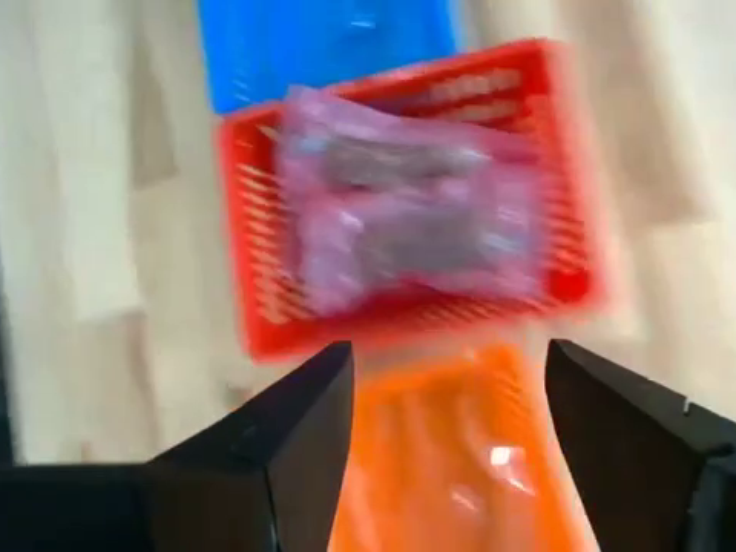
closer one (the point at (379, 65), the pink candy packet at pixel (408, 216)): pink candy packet at pixel (408, 216)
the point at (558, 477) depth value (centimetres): 23.3
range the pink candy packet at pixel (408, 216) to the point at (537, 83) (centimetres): 7.9
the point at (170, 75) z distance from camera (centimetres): 31.1
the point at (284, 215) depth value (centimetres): 23.9
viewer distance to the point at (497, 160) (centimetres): 21.0
